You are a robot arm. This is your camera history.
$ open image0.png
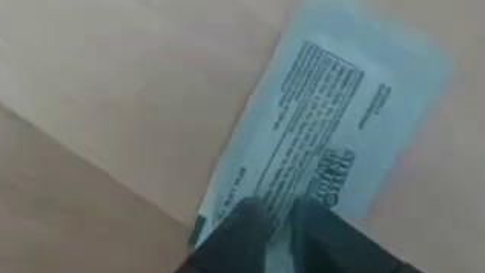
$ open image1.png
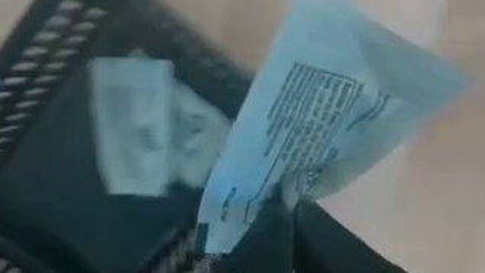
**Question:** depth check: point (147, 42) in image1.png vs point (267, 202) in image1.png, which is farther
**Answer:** Point (147, 42) in image1.png.

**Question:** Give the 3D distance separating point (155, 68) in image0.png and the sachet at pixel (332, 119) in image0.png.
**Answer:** 3.6 cm.

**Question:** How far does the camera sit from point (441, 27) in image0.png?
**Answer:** 10.2 cm.

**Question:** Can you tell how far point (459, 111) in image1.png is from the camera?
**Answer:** 23.4 cm.

